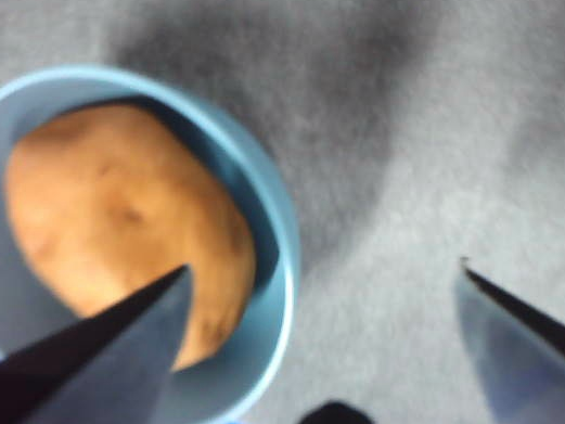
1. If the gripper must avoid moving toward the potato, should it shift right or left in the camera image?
right
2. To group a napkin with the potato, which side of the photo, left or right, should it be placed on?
left
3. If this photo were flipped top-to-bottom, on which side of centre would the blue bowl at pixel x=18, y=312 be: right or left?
left
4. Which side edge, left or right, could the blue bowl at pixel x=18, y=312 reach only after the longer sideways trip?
right
